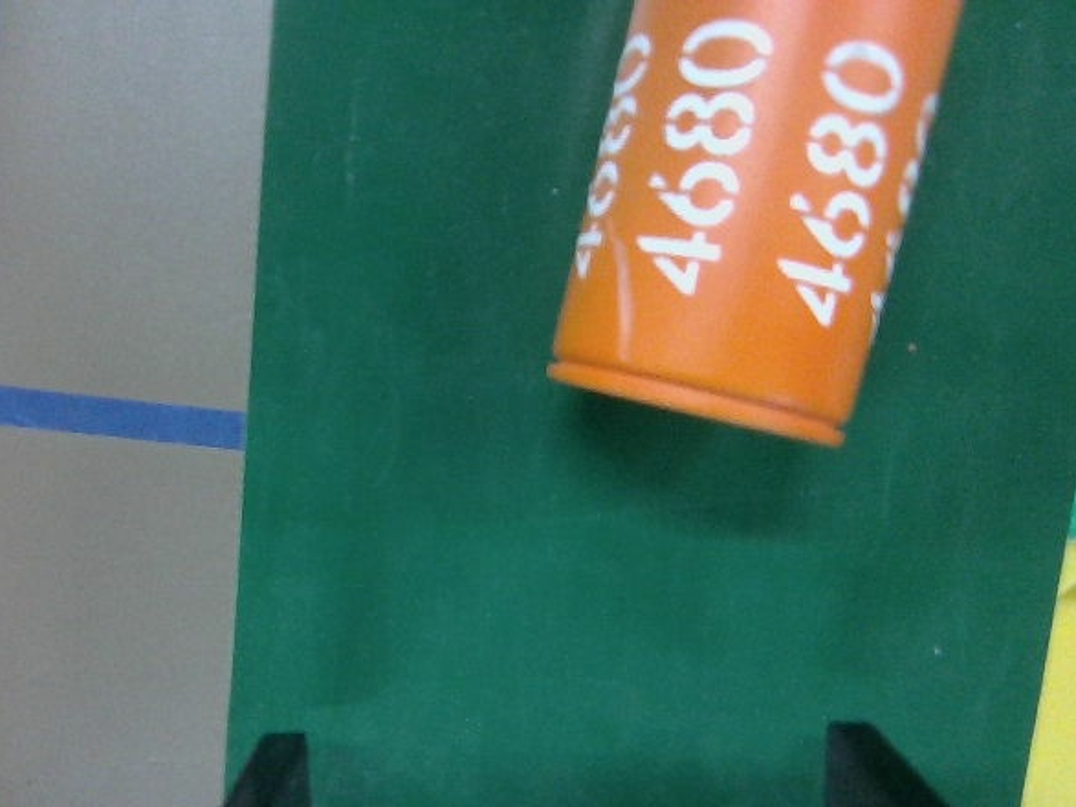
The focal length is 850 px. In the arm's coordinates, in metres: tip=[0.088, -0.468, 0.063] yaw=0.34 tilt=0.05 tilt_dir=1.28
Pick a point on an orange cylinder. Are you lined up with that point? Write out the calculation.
Orange cylinder: pixel (770, 120)
Where the gripper would land: (561, 747)
Gap right in the image: about 0.027 m
Gap up in the image: about 0.104 m
Image right, in the arm's axes = (cos(yaw), sin(yaw)) = (cos(0.34), sin(0.34)) = (0.943, 0.333)
Image up, in the arm's axes = (-sin(yaw), cos(yaw)) = (-0.333, 0.943)
Move = gap right * image right + gap up * image up = 0.027 * (0.943, 0.333) + 0.104 * (-0.333, 0.943) = (-0.009, 0.107) m
Target = tip + move = (0.088, -0.468) + (-0.009, 0.107) = (0.079, -0.361) m
Length of the move = sqrt((-0.009)^2 + 0.107^2) = 0.107 m
Lined up (within 0.02 m)? 0.107 >= 0.02, so no
